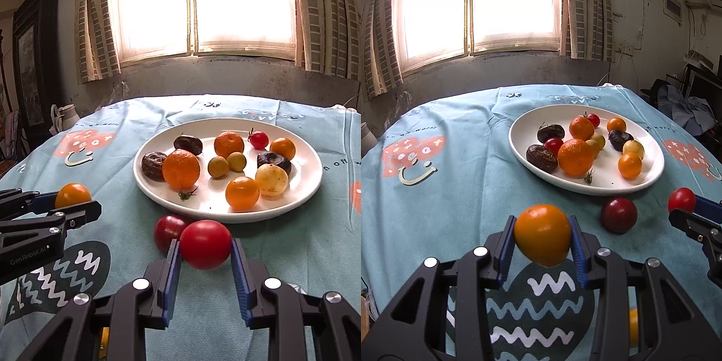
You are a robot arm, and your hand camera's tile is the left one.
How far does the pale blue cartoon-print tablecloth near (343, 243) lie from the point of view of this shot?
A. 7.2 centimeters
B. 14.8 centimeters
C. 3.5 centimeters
B

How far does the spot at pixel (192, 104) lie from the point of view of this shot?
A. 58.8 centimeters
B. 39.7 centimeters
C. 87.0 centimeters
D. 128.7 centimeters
A

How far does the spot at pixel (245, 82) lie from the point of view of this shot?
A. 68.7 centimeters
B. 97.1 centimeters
B

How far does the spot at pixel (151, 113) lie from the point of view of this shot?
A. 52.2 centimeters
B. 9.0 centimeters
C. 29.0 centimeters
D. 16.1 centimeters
A

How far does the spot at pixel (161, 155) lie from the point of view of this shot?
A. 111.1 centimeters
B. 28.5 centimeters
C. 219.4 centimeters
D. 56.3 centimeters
B

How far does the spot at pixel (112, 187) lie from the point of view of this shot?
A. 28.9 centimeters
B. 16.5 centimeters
A

